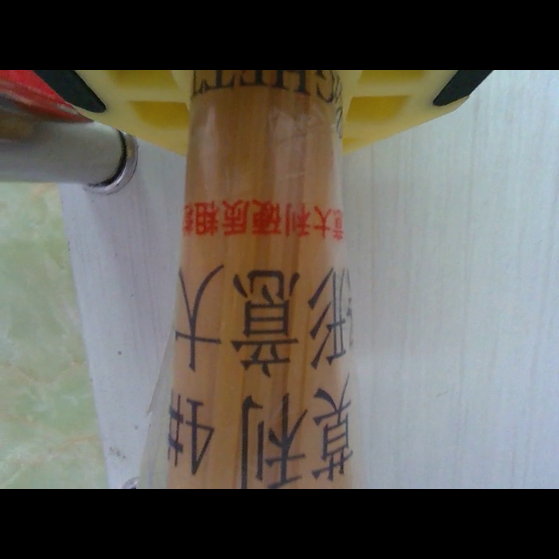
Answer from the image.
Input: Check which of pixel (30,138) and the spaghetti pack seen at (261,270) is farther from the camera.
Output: pixel (30,138)
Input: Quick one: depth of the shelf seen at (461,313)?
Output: approximately 117 millimeters
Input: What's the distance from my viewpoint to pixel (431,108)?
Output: approximately 62 millimeters
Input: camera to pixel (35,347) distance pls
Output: approximately 233 millimeters
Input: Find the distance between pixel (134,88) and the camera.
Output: approximately 55 millimeters
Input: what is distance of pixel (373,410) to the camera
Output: approximately 126 millimeters
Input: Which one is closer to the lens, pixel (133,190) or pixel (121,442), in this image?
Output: pixel (133,190)
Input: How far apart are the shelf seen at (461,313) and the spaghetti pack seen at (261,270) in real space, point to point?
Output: approximately 95 millimeters
